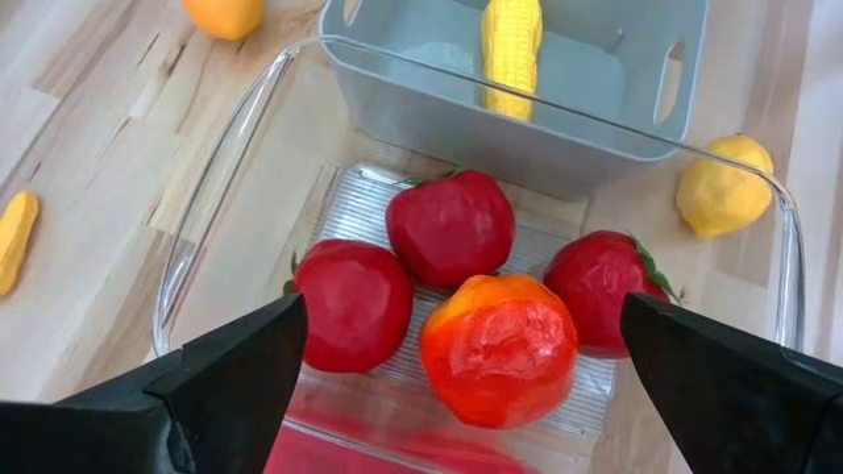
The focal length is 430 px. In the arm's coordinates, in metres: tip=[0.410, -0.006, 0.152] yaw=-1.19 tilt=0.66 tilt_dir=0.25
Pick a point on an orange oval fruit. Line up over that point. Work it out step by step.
Orange oval fruit: pixel (498, 333)
Going straight down, the gripper lands at: (431, 342)
Offset right in the image ≈ 0.028 m
Offset up in the image ≈ 0.003 m
Image right, in the arm's axes = (cos(yaw), sin(yaw)) = (cos(-1.19), sin(-1.19)) = (0.372, -0.928)
Image up, in the arm's axes = (-sin(yaw), cos(yaw)) = (0.928, 0.372)
Move = offset right * image right + offset up * image up = 0.028 * (0.372, -0.928) + 0.003 * (0.928, 0.372) = (0.013, -0.025) m
New position = tip + move = (0.410, -0.006) + (0.013, -0.025) = (0.423, -0.031) m
Distance to move = sqrt(0.013^2 + (-0.025)^2) = 0.028 m
Lined up before the move (within 0.02 m)? 0.028 >= 0.02, so no
